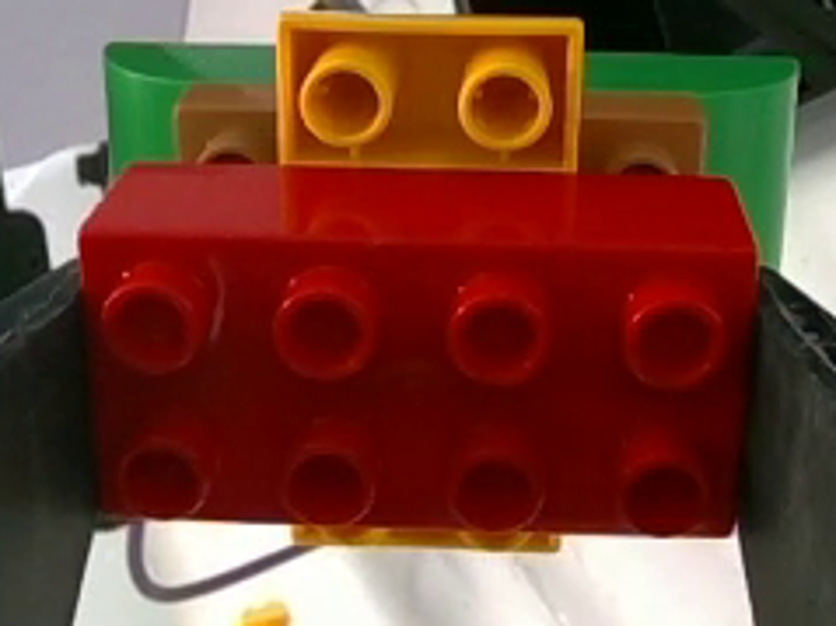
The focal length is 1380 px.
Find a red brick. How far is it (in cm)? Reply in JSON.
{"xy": [418, 347], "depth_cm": 13.0}
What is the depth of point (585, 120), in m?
0.151
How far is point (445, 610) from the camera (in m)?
0.673
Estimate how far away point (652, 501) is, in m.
0.132
